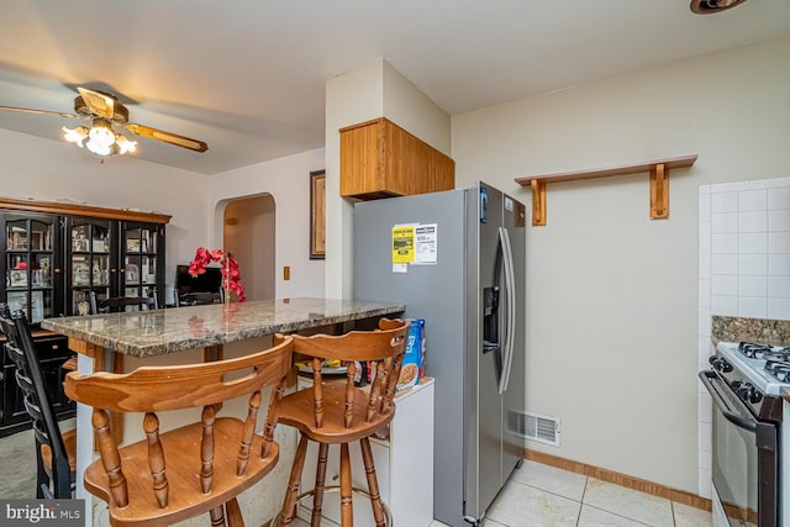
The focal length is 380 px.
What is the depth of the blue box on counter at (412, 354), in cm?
180.0
